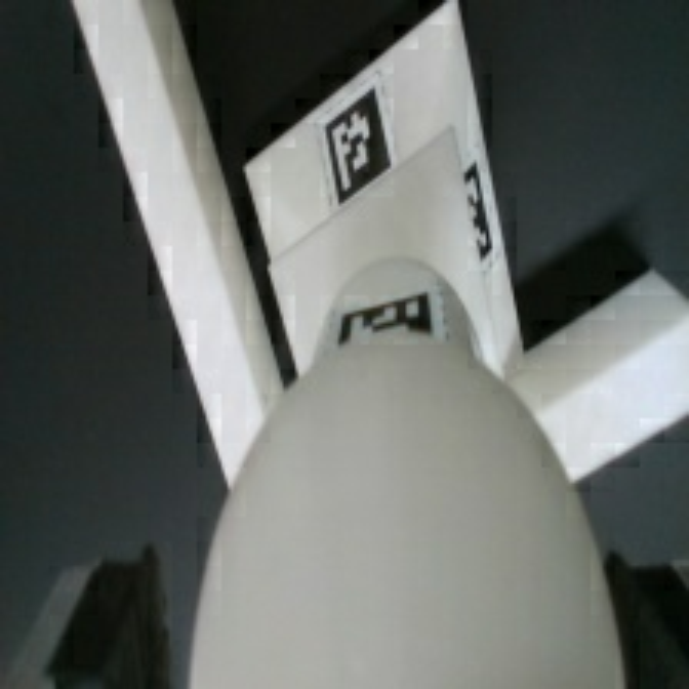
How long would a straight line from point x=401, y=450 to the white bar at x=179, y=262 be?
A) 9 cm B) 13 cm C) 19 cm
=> B
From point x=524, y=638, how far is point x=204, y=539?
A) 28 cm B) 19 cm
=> B
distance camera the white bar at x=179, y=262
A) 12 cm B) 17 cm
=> B
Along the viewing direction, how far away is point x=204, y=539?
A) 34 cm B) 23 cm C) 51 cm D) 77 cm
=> B
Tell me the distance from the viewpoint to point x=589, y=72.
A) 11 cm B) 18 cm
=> B
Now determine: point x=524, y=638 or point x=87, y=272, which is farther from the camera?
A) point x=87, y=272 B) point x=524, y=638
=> A
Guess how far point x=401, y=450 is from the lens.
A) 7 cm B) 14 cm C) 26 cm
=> A
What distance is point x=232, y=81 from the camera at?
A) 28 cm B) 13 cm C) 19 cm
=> C
